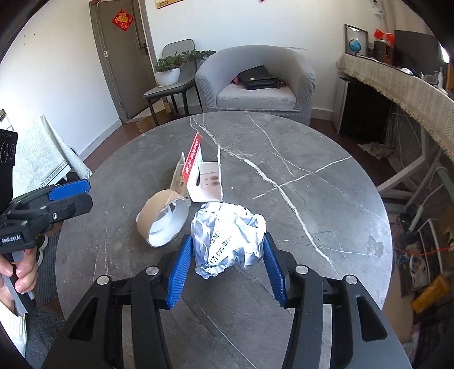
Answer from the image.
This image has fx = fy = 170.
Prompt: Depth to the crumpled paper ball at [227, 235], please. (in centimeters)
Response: Roughly 10.6 centimeters.

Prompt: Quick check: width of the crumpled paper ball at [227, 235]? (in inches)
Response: Around 1.9 inches across.

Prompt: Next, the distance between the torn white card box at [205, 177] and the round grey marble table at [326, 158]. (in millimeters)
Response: Straight line: 174 millimeters.

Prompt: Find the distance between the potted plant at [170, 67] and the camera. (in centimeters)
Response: 99.6 centimeters, roughly.

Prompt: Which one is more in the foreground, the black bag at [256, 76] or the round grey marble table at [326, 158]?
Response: The round grey marble table is closest.

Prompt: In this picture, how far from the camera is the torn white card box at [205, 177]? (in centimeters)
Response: I'd estimate 21.5 centimeters.

